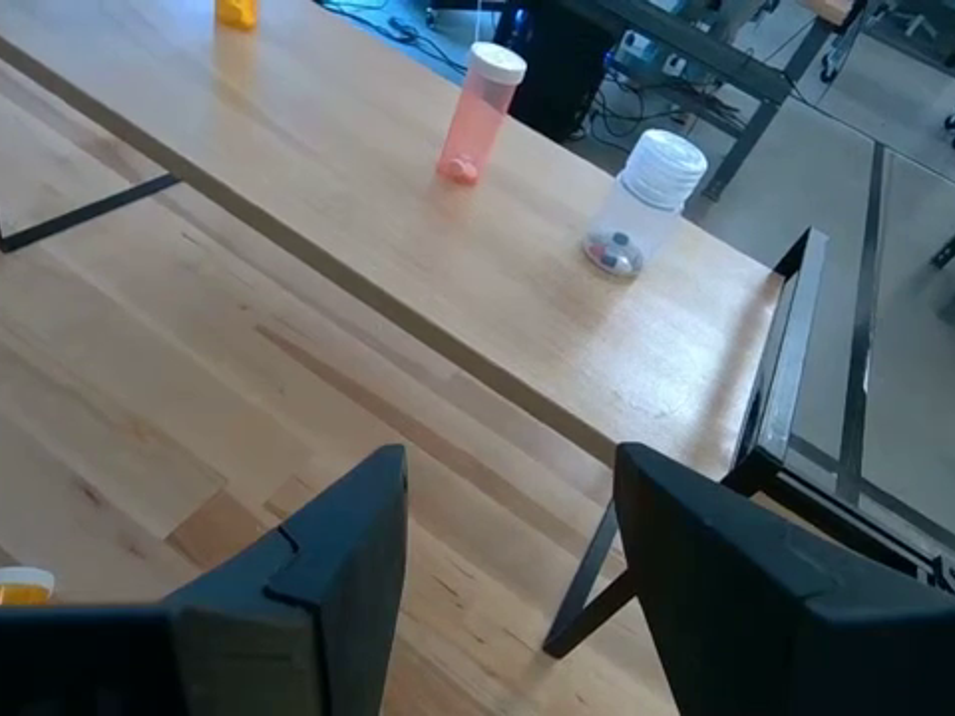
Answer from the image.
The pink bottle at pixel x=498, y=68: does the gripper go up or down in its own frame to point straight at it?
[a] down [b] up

[b] up

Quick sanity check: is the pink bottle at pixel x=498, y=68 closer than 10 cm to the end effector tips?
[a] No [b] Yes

[a] No

